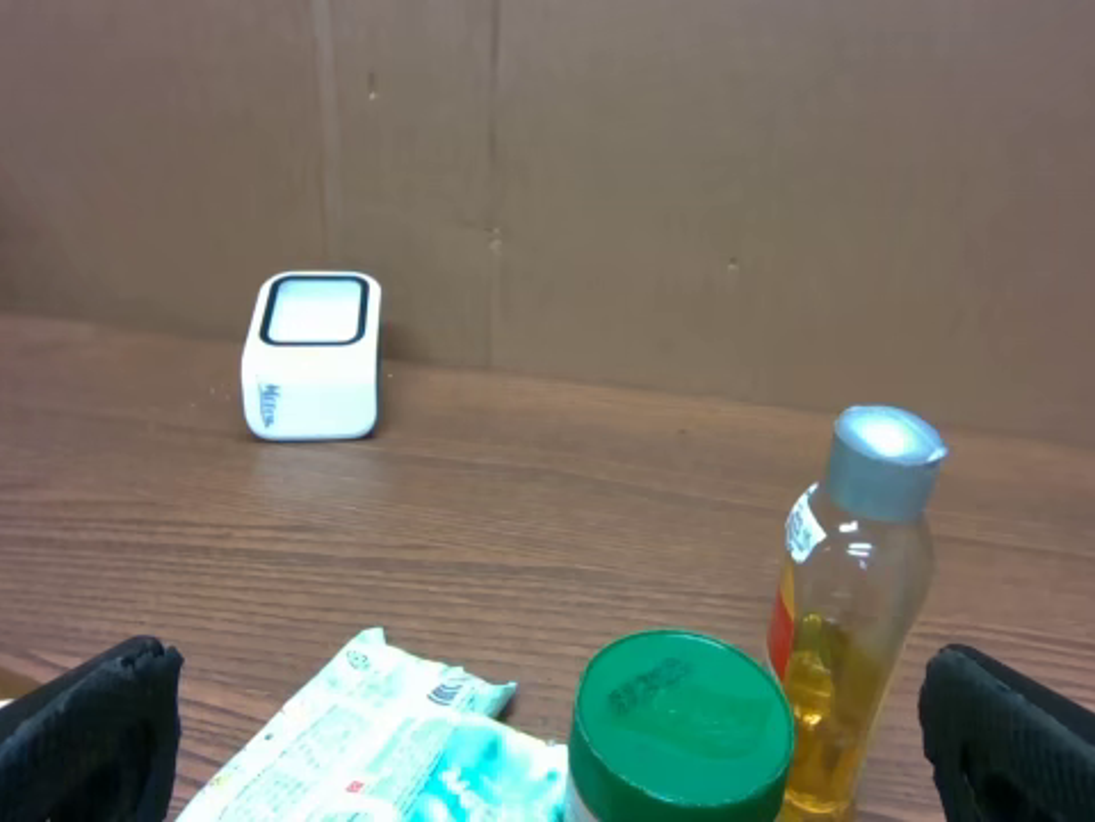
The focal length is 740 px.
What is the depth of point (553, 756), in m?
0.267
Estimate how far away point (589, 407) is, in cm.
59.6
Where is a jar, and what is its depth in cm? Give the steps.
Position in the image: (683, 720)
Opposite edges: (573, 726), (792, 726)
Size in the image = 792 - 573 = 219 px
Real size ~ 6.1 cm
Depth = focal length * real size / size in the image = 740 * 6.1 / 219 = 20.6 cm
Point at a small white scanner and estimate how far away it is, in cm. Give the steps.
Position in the image: (309, 361)
Opposite edges: (242, 356), (377, 356)
Size in the image = 377 - 242 = 135 px
Real size ~ 8.9 cm
Depth = focal length * real size / size in the image = 740 * 8.9 / 135 = 48.8 cm
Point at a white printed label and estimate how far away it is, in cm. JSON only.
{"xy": [806, 533], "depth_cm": 22.9}
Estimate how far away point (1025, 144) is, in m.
0.506
